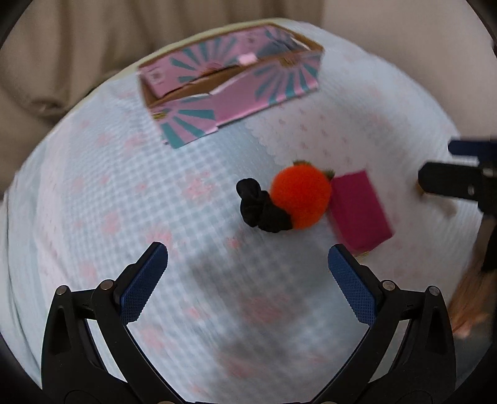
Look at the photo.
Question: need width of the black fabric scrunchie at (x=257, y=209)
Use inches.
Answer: The real width of the black fabric scrunchie at (x=257, y=209) is roughly 1.5 in.

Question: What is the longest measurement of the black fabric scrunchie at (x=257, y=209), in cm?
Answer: The estimated length of the black fabric scrunchie at (x=257, y=209) is 7.1 cm.

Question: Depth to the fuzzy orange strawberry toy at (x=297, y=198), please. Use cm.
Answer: The fuzzy orange strawberry toy at (x=297, y=198) appears at a camera distance of 19.9 cm.

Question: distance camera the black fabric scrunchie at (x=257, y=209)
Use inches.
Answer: From the lens, the black fabric scrunchie at (x=257, y=209) is about 8.2 in away.

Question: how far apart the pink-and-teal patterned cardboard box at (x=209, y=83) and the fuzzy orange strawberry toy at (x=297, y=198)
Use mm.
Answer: The estimated distance from the fuzzy orange strawberry toy at (x=297, y=198) to the pink-and-teal patterned cardboard box at (x=209, y=83) is 187 mm.

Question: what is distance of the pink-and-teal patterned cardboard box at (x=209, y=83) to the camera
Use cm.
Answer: The distance from the camera to the pink-and-teal patterned cardboard box at (x=209, y=83) is 22.7 cm.

